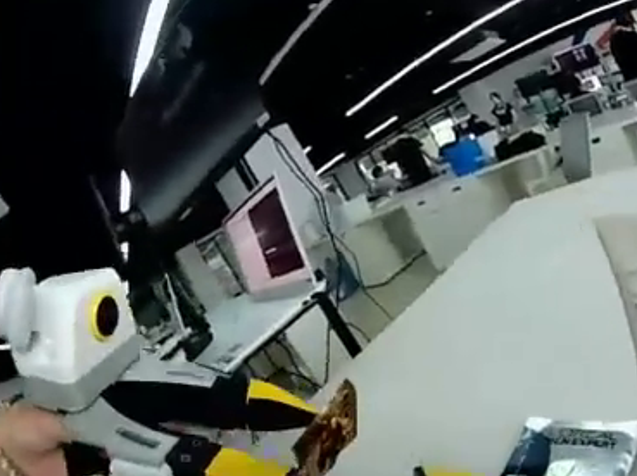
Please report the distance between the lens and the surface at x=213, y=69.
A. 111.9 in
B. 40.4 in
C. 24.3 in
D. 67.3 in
C.
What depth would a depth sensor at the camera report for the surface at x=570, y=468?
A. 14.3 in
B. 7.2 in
B.
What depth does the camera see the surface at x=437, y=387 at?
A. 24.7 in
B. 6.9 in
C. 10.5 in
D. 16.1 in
D.
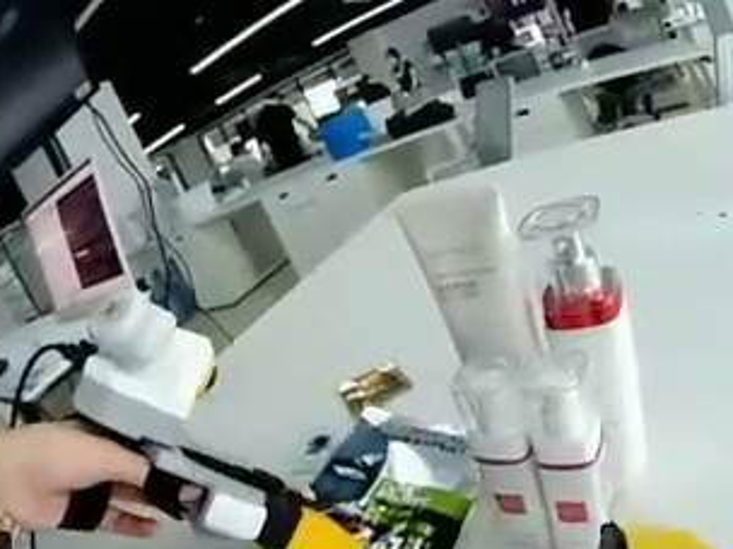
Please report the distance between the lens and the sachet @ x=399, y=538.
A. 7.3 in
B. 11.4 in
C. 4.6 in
B.
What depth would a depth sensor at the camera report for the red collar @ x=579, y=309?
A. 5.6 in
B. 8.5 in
B.
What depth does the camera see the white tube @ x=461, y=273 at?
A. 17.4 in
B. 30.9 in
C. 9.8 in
C.
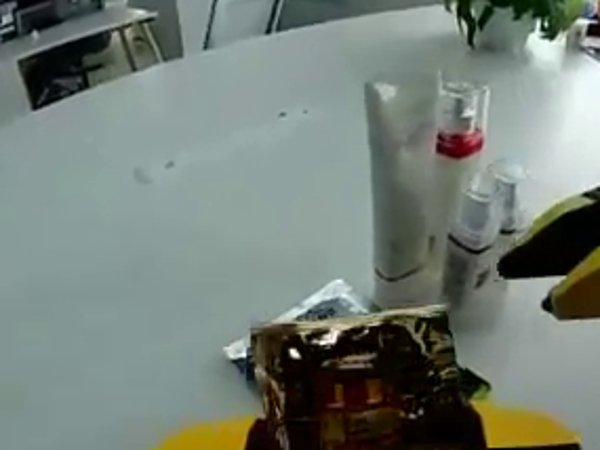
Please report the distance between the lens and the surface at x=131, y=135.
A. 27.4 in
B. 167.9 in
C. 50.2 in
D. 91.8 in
A.
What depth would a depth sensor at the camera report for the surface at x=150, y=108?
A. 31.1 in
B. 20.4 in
A.
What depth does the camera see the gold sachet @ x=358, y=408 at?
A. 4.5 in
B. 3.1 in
A.
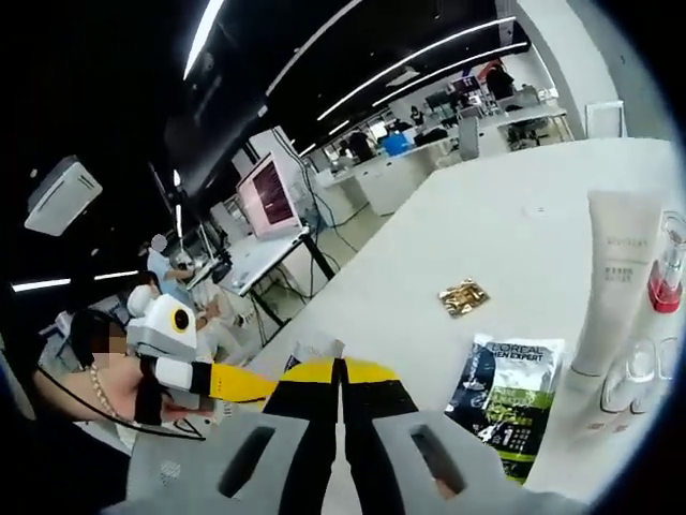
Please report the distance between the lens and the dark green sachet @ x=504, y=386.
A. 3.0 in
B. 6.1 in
B.
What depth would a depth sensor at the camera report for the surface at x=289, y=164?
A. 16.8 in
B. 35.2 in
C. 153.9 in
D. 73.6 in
C.
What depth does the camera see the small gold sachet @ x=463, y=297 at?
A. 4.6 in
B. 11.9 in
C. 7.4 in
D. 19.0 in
B.
